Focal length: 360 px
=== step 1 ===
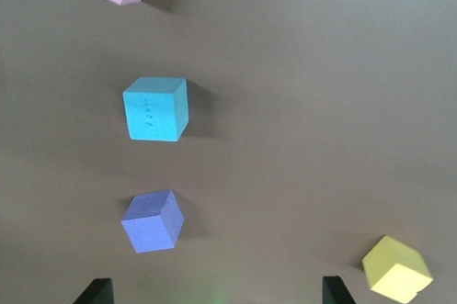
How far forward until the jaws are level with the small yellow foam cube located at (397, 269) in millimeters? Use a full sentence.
Measured along the approach axis, the fingertips are short of the small yellow foam cube located at (397, 269) by 305 mm.

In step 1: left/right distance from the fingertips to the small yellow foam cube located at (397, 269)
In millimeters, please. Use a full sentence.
The left/right displacement of the small yellow foam cube located at (397, 269) relative to the tool tip is 226 mm to the right.

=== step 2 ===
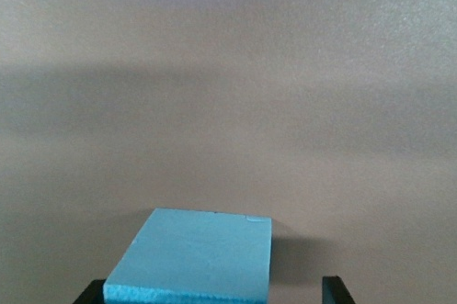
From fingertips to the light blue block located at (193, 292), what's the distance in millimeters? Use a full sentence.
The distance separating the light blue block located at (193, 292) from the fingertips is 44 mm.

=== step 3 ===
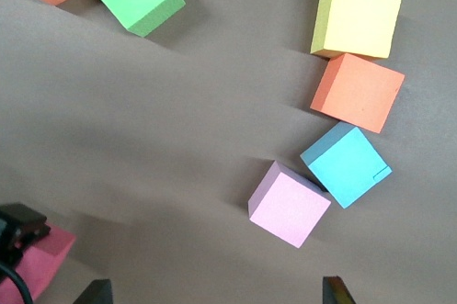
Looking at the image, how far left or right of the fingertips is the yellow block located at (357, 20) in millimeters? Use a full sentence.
The left/right gap between the gripper fingers and the yellow block located at (357, 20) measures 118 mm to the right.

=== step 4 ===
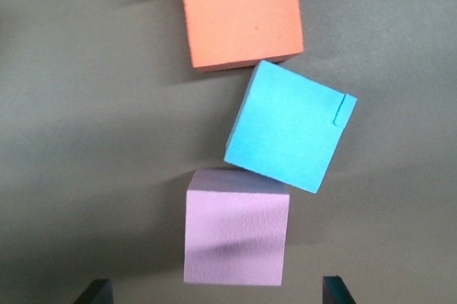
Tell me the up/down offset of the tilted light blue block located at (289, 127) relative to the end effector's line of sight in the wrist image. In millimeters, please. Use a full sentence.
Relative to where the jaws point in the wrist view, the tilted light blue block located at (289, 127) is 70 mm up.

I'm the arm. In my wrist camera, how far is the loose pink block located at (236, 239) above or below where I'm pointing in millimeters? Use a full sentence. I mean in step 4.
In the end effector frame, the vertical misalignment between the approach axis and the loose pink block located at (236, 239) is 3 mm up.

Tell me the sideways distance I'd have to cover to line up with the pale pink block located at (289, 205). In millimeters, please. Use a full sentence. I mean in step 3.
Measured sideways from the fingers, the position of the pale pink block located at (289, 205) is 60 mm to the right.

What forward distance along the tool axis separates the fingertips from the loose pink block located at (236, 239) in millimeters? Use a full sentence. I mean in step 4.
The remaining forward travel before the fingers are even with the loose pink block located at (236, 239) is 49 mm.

